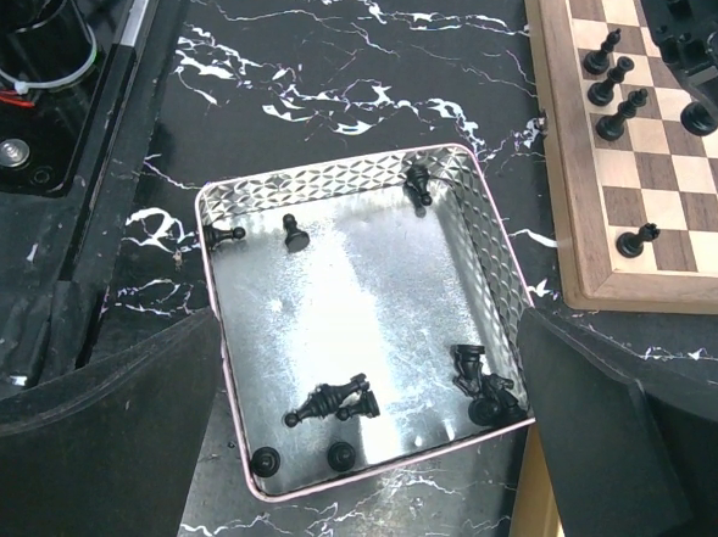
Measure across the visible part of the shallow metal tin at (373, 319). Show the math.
True span ≈ 18.1 cm
Edge pixels: (343, 159), (402, 465)
Apparent span = √((402 - 343)² + (465 - 159)²) = 312 px
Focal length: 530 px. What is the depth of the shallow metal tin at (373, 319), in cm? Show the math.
Distance = focal length × true span / apparent span = 530 × 18.1 / 312 = 30.7 cm
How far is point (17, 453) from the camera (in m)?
0.063
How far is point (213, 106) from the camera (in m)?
0.373
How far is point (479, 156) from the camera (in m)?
0.391
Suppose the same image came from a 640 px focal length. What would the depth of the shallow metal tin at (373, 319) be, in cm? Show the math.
Distance = focal length × true span / apparent span = 640 × 18.1 / 312 = 37.1 cm
